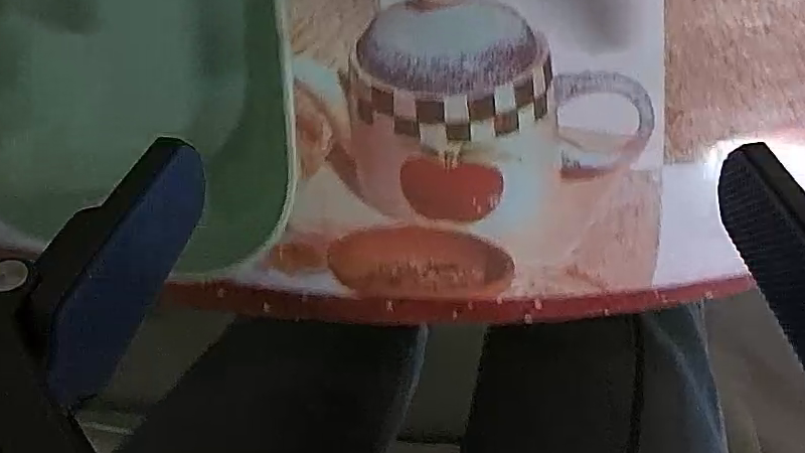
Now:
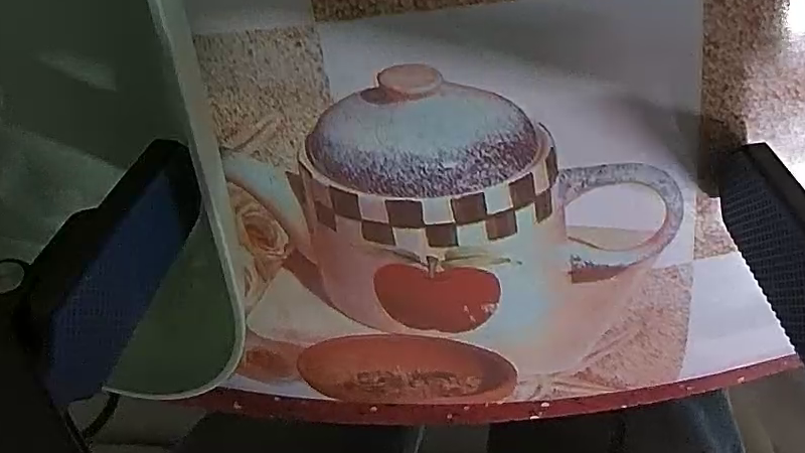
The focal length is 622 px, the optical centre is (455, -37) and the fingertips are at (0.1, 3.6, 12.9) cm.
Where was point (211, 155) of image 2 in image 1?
[287, 46]
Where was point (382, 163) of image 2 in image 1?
[415, 64]
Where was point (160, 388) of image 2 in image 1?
[211, 261]
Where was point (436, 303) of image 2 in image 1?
[449, 195]
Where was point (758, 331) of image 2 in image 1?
[723, 244]
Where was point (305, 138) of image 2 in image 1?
[357, 40]
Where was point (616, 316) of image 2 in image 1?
[599, 213]
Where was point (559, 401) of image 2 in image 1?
[550, 300]
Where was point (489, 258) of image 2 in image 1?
[495, 153]
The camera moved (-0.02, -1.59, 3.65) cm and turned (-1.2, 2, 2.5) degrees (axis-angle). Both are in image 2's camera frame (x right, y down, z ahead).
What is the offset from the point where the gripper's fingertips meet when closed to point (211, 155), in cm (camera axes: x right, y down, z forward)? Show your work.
Match in image 1: (287, 46)
Lens distortion: too large to triangulate
Depth ~ 9.9 cm
Right of the camera ~ -4.3 cm
Down from the camera ~ 3.3 cm
Offset = (right, down, depth) - fingertips = (-4.3, 3.3, 9.9) - (0.1, 3.6, 12.9) = (-4.4, -0.3, -3.0) cm
Would the fingertips close on that exact spot? maybe
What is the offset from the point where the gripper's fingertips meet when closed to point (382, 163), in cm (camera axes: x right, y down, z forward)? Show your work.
Match in image 1: (415, 64)
Lens distortion: small
Without the rotation = (415, 64) rotated by (1.2, -2, -2.5) degrees = (397, 53)
Shift in y = 53 - 163 = -110 px
Pixels from centre = 53 - (-37) = 90 px
Depth = (focal length * move down - pixels from centre * move ahead) / shift = (622 * (-1.59) - 90 * 3.65) / (-110) = (-988.98 - 328.5) / (-110) = -1317.48 / (-110) = 12.0 cm
Right of the camera ~ -1.5 cm
Down from the camera ~ 4.0 cm
Offset = (right, down, depth) - fingertips = (-1.5, 4.0, 12.0) - (0.1, 3.6, 12.9) = (-1.6, 0.4, -0.9) cm
Would the fingertips close on that exact spot? yes
